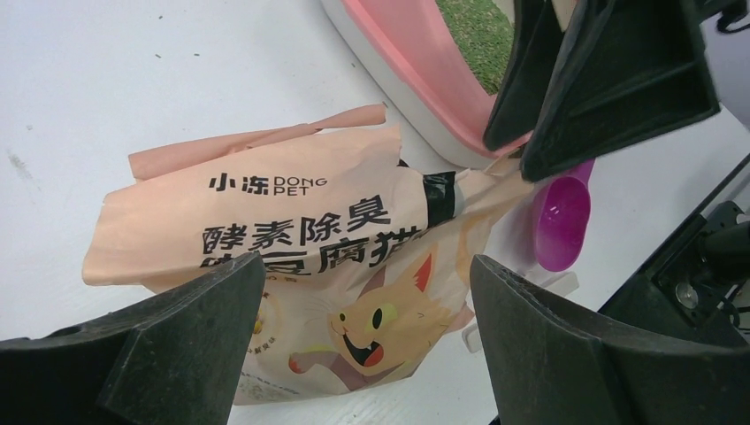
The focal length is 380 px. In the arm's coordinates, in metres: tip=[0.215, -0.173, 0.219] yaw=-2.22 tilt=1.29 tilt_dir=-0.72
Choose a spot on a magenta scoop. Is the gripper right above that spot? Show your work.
Magenta scoop: at (561, 207)
Going straight down, the gripper lands at: (344, 293)
Gap right in the picture ≈ 0.254 m
Gap up in the picture ≈ 0.132 m
Picture right, in the arm's axes = (cos(yaw), sin(yaw)) = (cos(-2.22), sin(-2.22)) = (-0.605, -0.797)
Picture up, in the arm's axes = (-sin(yaw), cos(yaw)) = (0.797, -0.605)
Move = gap right × picture right + gap up × picture up = 0.254 × (-0.605, -0.797) + 0.132 × (0.797, -0.605) = (-0.048, -0.282) m
Target = tip + move = (0.215, -0.173) + (-0.048, -0.282) = (0.167, -0.455) m
Length of the move = √((-0.048)² + (-0.282)²) = 0.286 m
Lined up (within 0.02 m)? 0.286 ≥ 0.02, so no
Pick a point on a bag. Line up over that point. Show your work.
Bag: at (365, 230)
Going straight down, the gripper lands at: (344, 293)
Gap right in the picture ≈ 0.005 m
Gap up in the picture ≈ 0.025 m
Picture right, in the arm's axes = (cos(yaw), sin(yaw)) = (cos(-2.22), sin(-2.22)) = (-0.605, -0.797)
Picture up, in the arm's axes = (-sin(yaw), cos(yaw)) = (0.797, -0.605)
Move = gap right × picture right + gap up × picture up = 0.005 × (-0.605, -0.797) + 0.025 × (0.797, -0.605) = (0.017, -0.019) m
Target = tip + move = (0.215, -0.173) + (0.017, -0.019) = (0.232, -0.192) m
Length of the move = √(0.017² + (-0.019)²) = 0.025 m
Lined up before moving (within 0.02 m)? 0.025 ≥ 0.02, so no
